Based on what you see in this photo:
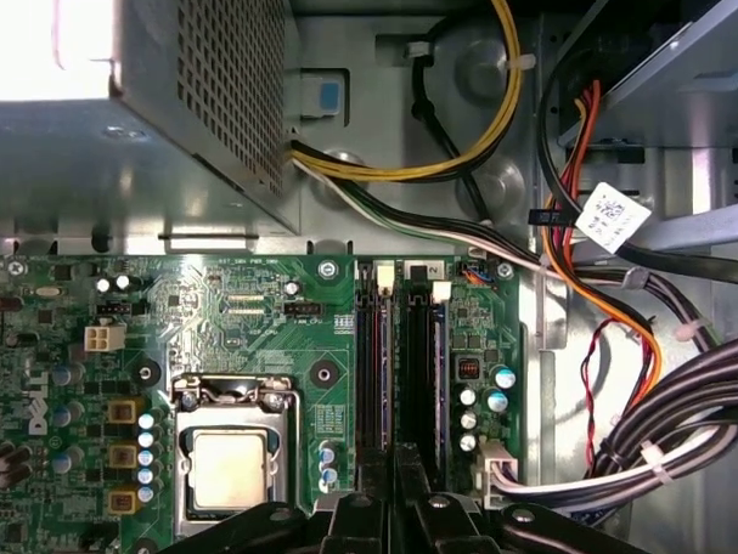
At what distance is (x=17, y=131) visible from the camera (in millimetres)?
71

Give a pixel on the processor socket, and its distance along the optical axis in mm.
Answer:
(231, 463), 191 mm

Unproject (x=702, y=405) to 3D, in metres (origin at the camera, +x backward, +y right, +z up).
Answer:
(-0.132, 0.091, -0.035)

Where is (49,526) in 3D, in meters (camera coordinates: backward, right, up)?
(-0.196, -0.134, -0.104)

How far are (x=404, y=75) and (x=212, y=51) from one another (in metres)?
0.133

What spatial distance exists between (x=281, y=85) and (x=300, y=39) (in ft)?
0.192

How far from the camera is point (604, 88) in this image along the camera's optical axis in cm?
15.9

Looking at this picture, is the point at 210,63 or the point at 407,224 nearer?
the point at 210,63

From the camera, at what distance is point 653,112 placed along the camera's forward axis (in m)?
0.166

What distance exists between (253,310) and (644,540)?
196 mm

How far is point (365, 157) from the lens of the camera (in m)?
0.210

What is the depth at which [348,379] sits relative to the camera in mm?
197

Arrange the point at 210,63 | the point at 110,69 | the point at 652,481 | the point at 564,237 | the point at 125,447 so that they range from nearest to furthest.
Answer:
the point at 110,69, the point at 210,63, the point at 652,481, the point at 564,237, the point at 125,447

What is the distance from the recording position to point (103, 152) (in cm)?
8.2

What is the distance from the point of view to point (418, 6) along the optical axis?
0.677ft

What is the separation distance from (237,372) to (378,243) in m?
0.080

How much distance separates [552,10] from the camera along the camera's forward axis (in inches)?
8.02

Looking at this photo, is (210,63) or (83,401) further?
(83,401)
